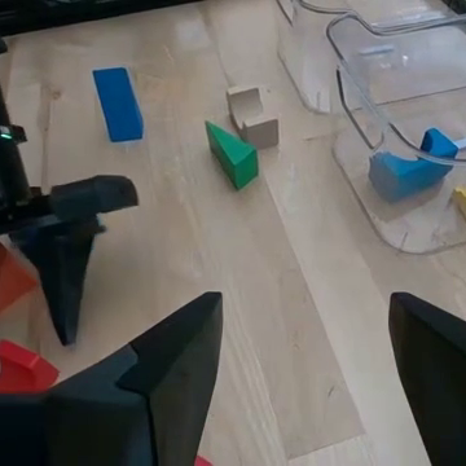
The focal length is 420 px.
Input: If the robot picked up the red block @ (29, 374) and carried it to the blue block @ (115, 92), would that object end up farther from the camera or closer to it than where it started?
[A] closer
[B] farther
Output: B
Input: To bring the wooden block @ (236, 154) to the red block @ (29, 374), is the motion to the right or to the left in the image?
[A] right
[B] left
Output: B
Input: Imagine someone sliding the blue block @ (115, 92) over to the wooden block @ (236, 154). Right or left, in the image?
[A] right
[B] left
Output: A
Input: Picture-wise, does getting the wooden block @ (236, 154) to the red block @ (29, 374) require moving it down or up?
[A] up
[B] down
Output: B
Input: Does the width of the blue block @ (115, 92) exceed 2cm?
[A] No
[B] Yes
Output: B
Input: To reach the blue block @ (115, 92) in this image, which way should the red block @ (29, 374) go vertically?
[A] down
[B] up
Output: B
